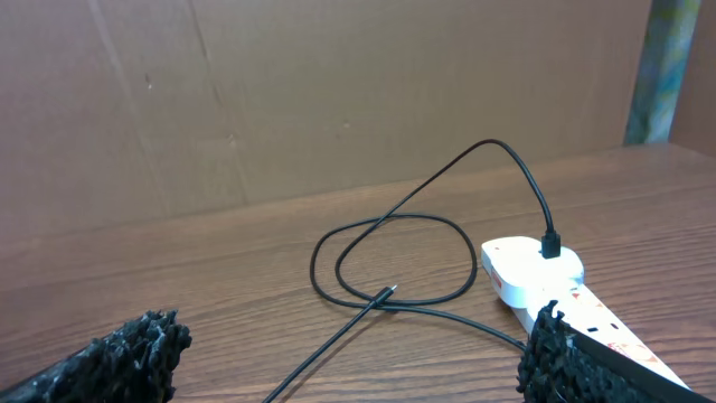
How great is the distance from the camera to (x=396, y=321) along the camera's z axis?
34.3cm

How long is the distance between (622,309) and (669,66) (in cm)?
49.2

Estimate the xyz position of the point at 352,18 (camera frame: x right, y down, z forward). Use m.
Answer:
(-0.003, -0.268, 0.535)

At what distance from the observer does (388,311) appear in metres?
0.355

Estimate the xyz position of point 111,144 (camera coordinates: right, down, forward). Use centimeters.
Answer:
(-40.2, -9.1, 59.4)

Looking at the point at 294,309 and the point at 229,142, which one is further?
the point at 229,142

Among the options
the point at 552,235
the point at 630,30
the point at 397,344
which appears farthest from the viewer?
the point at 630,30

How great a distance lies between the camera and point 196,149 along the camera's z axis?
1.984 feet

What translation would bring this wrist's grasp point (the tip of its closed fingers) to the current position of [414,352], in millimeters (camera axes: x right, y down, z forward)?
(51, 95, 214)

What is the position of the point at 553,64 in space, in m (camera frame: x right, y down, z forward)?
(0.317, -0.216, 0.575)

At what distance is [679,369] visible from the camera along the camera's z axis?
0.854 ft

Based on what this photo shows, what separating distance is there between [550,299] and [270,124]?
1.540 ft

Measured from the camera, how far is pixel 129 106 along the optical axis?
571 millimetres

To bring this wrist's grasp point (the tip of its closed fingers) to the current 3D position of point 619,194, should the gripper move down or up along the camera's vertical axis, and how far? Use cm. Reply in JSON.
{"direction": "up", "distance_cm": 4.3}

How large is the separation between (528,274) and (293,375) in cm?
21.0

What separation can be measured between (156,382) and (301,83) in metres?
0.536

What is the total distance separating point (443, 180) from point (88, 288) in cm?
54.0

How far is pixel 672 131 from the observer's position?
61.4 centimetres

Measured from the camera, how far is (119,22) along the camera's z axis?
0.522m

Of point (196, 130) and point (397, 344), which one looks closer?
point (397, 344)

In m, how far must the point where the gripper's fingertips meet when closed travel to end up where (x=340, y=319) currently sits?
0.274

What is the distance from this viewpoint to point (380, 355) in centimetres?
31.1

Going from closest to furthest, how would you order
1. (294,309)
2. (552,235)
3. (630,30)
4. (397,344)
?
1. (552,235)
2. (397,344)
3. (294,309)
4. (630,30)

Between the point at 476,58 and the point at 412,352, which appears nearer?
the point at 412,352

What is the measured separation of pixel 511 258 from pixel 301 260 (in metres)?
0.251

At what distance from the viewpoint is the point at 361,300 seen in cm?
37.6

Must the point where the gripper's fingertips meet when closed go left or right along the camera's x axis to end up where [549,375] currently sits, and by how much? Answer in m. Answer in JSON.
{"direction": "right", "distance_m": 0.047}
